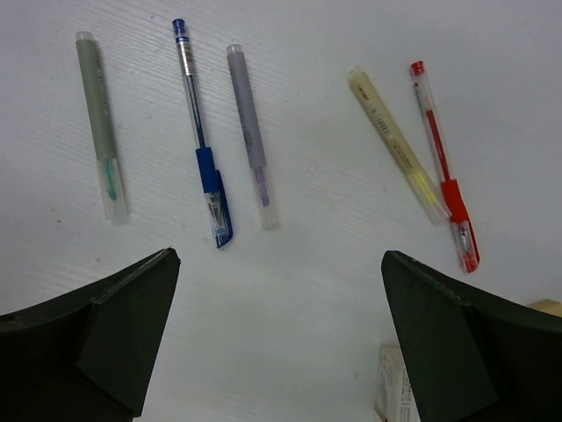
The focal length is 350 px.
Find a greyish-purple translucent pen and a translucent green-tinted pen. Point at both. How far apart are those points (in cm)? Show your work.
Greyish-purple translucent pen: at (251, 122), depth ~ 22.2 cm
Translucent green-tinted pen: at (100, 123), depth ~ 21.7 cm
Offset in the image plane ~ 9.5 cm
Depth offset = 22.2 - 21.7 = 0.5 cm
Distance = sqrt(offset in the image plane**2 + depth offset**2) = sqrt(9.5**2 + 0.5**2) = 9.5 cm
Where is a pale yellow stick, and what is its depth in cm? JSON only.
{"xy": [395, 141], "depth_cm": 22.8}
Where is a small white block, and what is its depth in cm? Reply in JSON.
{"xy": [394, 387], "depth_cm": 21.6}
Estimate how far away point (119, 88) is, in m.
0.22
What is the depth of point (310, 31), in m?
0.23
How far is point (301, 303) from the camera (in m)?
0.23
